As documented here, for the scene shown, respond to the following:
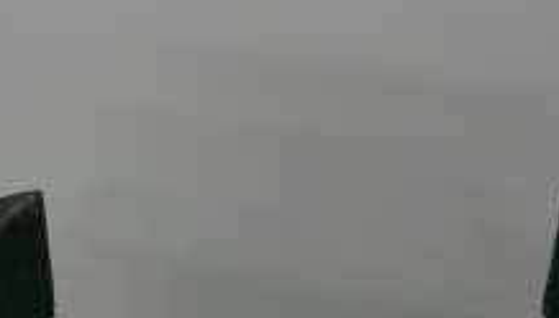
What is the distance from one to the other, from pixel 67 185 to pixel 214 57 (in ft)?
0.181

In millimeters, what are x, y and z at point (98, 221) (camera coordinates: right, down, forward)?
(-43, 15, 130)

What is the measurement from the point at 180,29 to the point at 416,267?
9.7 centimetres

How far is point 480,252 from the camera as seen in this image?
0.128m

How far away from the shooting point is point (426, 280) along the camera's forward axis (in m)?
0.124

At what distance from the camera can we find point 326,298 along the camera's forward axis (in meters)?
0.121

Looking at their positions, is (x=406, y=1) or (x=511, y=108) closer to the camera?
(x=511, y=108)

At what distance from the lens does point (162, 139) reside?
144 millimetres

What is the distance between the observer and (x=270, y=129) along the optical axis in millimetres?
146

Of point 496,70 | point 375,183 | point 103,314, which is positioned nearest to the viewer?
point 103,314

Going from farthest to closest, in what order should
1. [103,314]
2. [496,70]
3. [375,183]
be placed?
[496,70], [375,183], [103,314]

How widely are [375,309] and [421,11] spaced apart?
0.314 feet

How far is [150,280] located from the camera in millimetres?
122

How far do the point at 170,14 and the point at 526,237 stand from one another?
11.7 centimetres

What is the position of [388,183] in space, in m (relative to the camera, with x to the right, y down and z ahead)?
(0.026, 0.006, 0.138)

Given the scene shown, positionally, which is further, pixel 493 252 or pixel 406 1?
pixel 406 1

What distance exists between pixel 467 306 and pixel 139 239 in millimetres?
74

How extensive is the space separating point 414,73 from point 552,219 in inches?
2.07

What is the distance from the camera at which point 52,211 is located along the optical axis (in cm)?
13.2

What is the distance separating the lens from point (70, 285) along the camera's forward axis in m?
0.121

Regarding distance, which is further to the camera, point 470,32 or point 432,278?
point 470,32

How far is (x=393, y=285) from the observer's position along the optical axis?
0.123 meters

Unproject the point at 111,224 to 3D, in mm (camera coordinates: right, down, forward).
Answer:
(-40, 16, 130)
